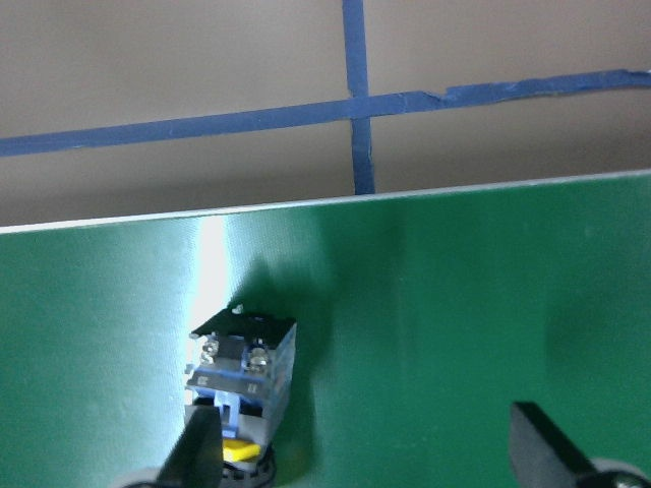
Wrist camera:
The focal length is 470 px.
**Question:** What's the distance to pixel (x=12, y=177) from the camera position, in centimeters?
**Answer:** About 27 centimeters from the camera.

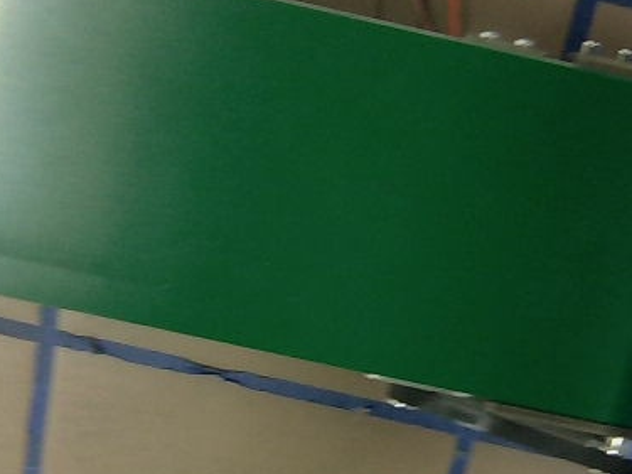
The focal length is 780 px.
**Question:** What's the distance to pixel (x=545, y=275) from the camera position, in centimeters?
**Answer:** About 33 centimeters from the camera.

